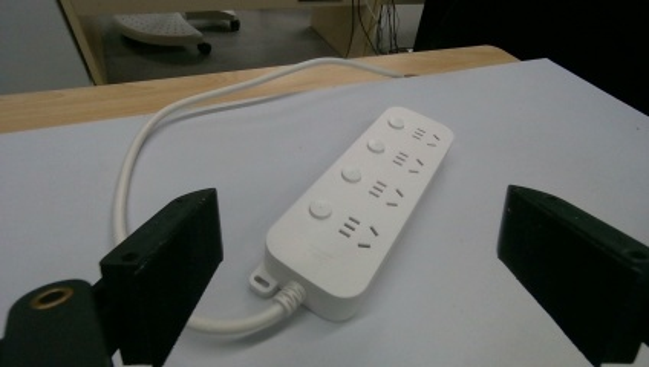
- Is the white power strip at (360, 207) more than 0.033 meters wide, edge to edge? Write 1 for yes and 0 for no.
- 1
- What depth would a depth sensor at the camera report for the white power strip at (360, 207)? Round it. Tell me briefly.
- I'd say 0.22 meters.
